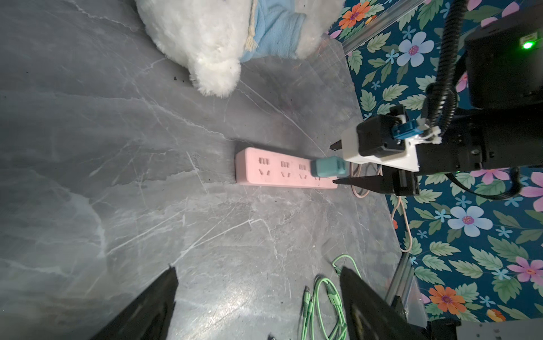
Along the gripper's axis, how far is the teal charger block ahead of the jaws? Roughly is fine. Spell it out.
Answer: eight inches
is the teal charger block on the gripper's right side
Answer: yes
